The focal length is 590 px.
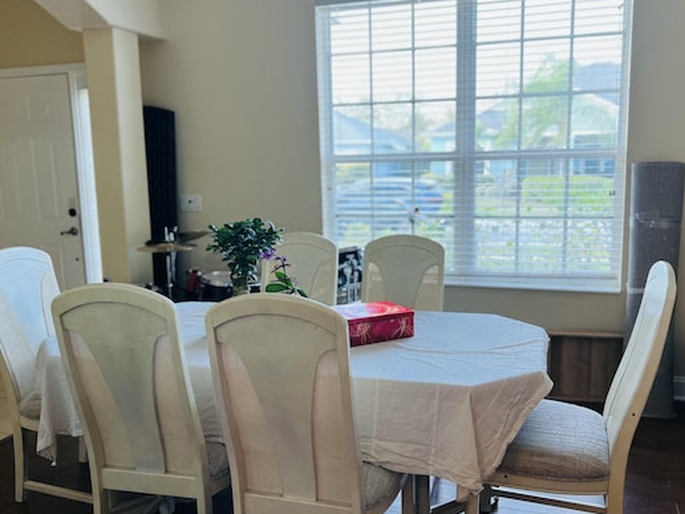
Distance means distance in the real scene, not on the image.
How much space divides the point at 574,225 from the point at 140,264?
9.05 ft

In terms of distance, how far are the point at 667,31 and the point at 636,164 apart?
709 millimetres

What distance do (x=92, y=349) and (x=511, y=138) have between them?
8.55ft

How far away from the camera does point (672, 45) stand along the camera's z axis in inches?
122

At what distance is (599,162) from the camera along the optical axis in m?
3.33

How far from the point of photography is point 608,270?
339cm

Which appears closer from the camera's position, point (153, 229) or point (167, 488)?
point (167, 488)

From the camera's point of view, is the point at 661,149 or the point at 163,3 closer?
the point at 661,149

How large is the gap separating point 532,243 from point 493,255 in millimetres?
246

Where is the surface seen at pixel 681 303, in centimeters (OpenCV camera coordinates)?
(187, 26, 321)

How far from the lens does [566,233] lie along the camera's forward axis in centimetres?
344

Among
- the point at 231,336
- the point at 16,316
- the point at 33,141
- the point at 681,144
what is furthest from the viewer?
the point at 33,141

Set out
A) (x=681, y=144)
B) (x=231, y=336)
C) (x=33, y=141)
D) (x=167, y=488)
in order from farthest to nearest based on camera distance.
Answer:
(x=33, y=141)
(x=681, y=144)
(x=167, y=488)
(x=231, y=336)

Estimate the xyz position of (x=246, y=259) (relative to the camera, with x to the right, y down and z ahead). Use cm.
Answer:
(-36, 1, 224)

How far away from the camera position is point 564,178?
3404 millimetres

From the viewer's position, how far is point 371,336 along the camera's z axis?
6.78 ft

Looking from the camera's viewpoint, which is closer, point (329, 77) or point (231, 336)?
point (231, 336)

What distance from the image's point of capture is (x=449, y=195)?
3.66 meters

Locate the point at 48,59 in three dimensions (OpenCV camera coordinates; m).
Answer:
(-2.12, -1.43, 4.38)

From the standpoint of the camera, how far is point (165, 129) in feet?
13.4

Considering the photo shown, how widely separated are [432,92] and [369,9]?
25.6 inches

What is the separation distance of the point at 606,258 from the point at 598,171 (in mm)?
498

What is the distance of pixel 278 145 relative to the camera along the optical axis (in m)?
3.94
